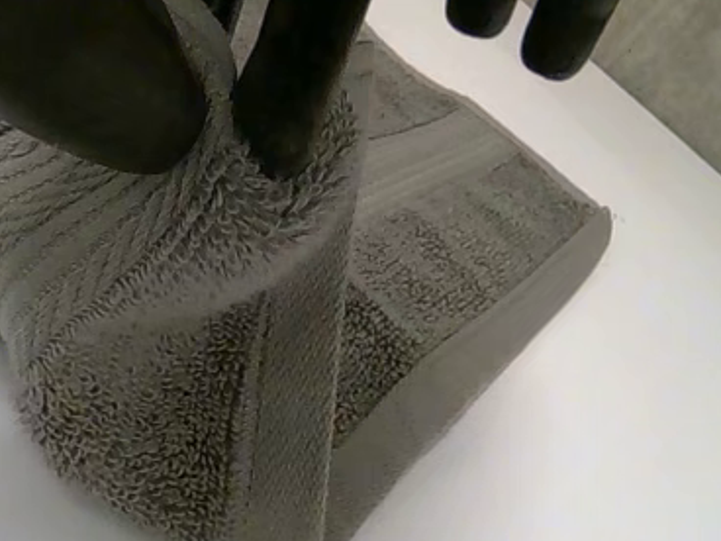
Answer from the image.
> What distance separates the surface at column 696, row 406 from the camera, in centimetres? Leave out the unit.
39.5
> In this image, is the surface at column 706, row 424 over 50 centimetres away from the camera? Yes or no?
no
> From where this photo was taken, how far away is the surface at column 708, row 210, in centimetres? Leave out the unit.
58.0
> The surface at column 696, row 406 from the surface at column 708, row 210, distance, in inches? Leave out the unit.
9.0
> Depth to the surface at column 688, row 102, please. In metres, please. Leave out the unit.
0.664
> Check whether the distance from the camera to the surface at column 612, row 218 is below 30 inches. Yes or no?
yes
